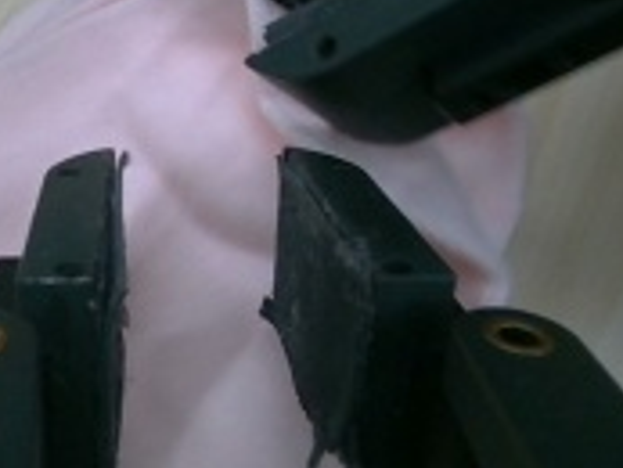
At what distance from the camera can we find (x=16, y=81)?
0.124 metres

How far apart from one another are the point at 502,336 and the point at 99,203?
0.128 ft

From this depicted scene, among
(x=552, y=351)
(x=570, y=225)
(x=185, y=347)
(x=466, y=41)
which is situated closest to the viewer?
(x=552, y=351)

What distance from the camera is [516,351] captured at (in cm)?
6.8

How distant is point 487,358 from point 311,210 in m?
0.028

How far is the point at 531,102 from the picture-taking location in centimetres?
17.1

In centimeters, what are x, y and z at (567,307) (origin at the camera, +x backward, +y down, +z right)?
(-16.0, 1.3, 4.6)

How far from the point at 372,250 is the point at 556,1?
35 mm

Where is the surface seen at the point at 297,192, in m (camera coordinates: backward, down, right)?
(-0.092, -0.005, -0.002)

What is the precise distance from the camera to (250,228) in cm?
11.0

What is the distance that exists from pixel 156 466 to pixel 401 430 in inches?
2.48

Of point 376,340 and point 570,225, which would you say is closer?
point 376,340

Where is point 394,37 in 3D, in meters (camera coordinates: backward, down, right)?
(-0.089, -0.022, 0.009)

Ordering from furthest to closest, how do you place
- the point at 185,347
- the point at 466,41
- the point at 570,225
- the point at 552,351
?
the point at 570,225 → the point at 185,347 → the point at 466,41 → the point at 552,351

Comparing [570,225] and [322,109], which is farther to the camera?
[570,225]

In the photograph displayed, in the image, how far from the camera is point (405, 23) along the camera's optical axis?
0.088 metres

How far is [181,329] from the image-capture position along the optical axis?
0.387ft

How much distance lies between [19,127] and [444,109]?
6.8cm

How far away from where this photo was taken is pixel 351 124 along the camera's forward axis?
9.9 centimetres

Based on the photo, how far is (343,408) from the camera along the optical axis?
0.078 m

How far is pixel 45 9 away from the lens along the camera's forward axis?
14.8cm

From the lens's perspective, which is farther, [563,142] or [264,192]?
[563,142]
